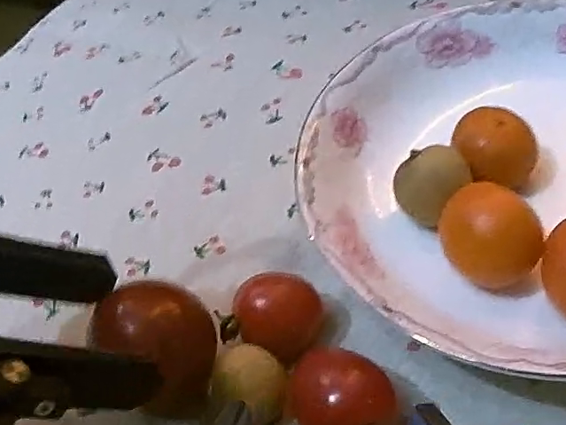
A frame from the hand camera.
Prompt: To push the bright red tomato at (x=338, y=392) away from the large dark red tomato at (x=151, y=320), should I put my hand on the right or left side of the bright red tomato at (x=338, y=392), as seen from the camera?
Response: Left

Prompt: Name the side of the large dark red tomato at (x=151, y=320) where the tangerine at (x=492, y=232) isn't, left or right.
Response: Left

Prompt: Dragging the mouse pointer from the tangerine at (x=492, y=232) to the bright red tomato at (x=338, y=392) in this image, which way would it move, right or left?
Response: Left

